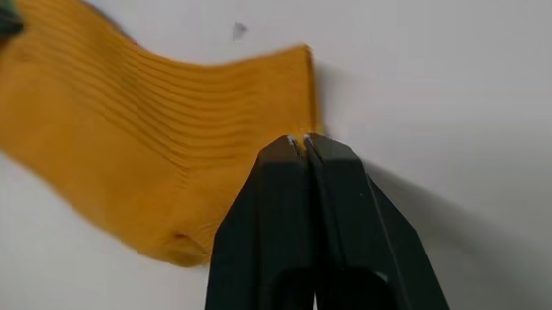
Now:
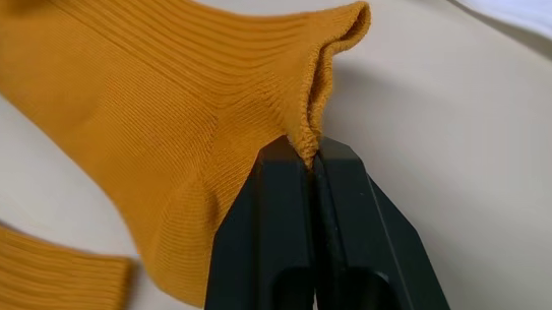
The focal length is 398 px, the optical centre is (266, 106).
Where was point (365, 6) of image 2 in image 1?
moved
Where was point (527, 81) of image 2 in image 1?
out of view
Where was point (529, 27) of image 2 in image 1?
out of view
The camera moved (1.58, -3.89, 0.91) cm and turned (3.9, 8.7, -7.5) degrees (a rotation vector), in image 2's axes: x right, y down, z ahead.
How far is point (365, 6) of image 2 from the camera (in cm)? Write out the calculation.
In image 1: it moved, so can't triangulate
Estimated depth ≈ 10.4 cm
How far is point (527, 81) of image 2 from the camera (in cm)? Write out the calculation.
In image 1: out of view, so can't triangulate
Estimated depth ≈ 14.8 cm
